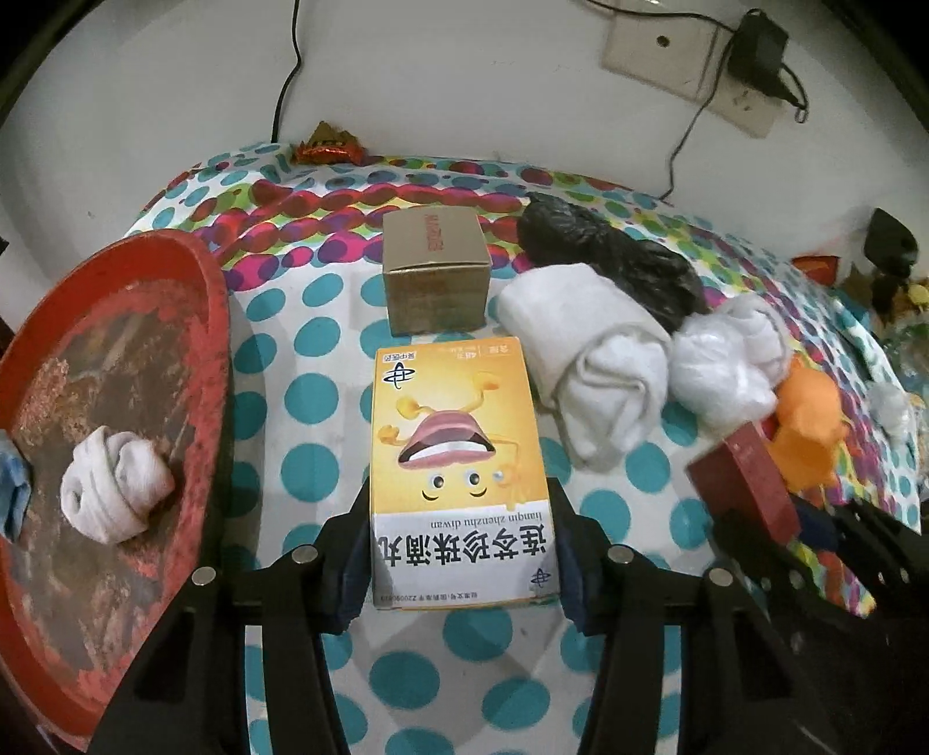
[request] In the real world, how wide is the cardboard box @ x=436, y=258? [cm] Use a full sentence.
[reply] To fit around the cardboard box @ x=436, y=258, the fingers should spread 4.2 cm.
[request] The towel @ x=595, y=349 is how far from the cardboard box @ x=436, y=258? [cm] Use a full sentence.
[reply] The real-world distance between the cardboard box @ x=436, y=258 and the towel @ x=595, y=349 is approximately 7.0 cm.
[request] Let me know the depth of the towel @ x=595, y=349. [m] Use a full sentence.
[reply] In this image, the depth of the towel @ x=595, y=349 is roughly 0.116 m.
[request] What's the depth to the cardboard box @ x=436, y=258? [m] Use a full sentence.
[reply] In this image, the depth of the cardboard box @ x=436, y=258 is roughly 0.134 m.
